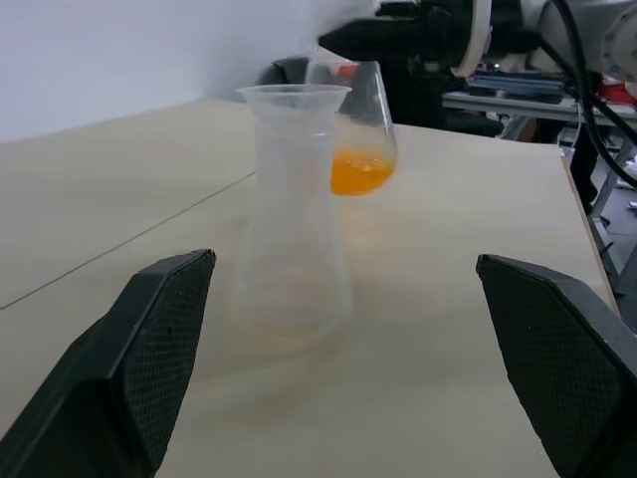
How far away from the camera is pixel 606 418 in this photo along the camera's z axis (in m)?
0.059

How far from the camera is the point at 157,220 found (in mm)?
379

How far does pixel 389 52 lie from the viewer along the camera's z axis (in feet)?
0.872

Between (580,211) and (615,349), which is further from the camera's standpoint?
(580,211)

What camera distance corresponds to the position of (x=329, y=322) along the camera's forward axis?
0.844 ft

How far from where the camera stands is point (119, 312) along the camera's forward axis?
0.215 feet

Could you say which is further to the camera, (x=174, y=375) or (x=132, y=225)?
(x=132, y=225)

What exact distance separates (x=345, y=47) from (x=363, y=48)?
0.012 m

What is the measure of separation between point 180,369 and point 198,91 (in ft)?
2.786

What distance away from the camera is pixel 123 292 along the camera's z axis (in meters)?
0.070

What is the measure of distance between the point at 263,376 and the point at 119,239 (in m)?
0.207

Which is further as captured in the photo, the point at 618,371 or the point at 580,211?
the point at 580,211

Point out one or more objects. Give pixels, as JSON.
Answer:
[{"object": "funnel", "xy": [294, 101]}]

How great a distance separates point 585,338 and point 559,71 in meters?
0.287

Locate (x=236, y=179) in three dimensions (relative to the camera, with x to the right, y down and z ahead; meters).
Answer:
(-0.099, -0.074, 0.475)

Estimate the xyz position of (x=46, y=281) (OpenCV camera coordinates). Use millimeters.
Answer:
(-203, 30, 289)

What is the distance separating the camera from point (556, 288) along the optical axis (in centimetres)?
7.3

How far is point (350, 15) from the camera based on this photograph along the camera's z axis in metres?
0.262
